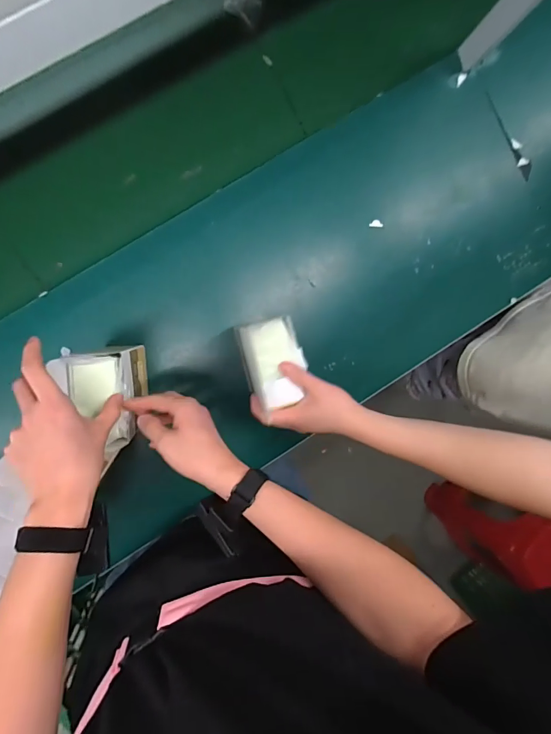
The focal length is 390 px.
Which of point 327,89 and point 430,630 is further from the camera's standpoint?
point 327,89

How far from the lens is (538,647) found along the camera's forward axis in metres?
1.352

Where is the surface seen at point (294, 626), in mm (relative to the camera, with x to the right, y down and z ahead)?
(15, 207, 313)

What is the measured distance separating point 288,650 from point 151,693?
0.397 feet

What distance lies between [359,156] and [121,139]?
0.387 meters

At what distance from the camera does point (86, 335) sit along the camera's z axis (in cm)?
65.6

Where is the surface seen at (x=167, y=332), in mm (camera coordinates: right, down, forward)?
(-191, -61, 693)

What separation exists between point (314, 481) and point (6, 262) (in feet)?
4.262

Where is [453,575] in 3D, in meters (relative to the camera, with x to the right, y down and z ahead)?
(0.718, 0.842, 1.587)

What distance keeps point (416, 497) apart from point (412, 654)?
131.4cm

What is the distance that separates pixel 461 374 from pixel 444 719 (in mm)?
665

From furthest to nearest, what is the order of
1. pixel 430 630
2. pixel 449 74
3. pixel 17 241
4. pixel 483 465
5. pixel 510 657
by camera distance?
pixel 510 657 > pixel 449 74 > pixel 17 241 > pixel 483 465 > pixel 430 630

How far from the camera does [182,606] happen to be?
41.2 cm

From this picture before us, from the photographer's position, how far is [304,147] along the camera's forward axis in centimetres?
66.2

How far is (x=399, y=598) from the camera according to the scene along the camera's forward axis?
1.158ft

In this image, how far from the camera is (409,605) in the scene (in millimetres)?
350

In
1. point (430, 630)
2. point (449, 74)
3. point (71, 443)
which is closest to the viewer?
point (430, 630)

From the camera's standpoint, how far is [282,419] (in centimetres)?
52.6

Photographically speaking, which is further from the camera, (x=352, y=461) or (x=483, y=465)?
(x=352, y=461)

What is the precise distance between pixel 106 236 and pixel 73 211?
5.8 centimetres

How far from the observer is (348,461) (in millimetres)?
1583

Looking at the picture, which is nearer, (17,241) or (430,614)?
(430,614)

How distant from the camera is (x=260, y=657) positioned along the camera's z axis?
28.7cm
